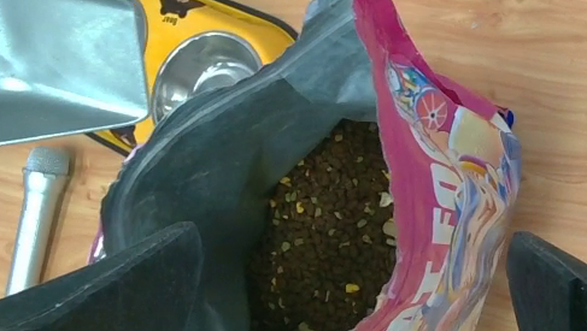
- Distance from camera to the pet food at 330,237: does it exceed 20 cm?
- yes
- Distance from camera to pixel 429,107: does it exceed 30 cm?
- no
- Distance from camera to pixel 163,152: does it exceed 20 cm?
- yes
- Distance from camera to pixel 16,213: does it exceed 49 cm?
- yes
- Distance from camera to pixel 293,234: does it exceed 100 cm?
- no
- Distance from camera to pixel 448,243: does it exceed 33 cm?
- no
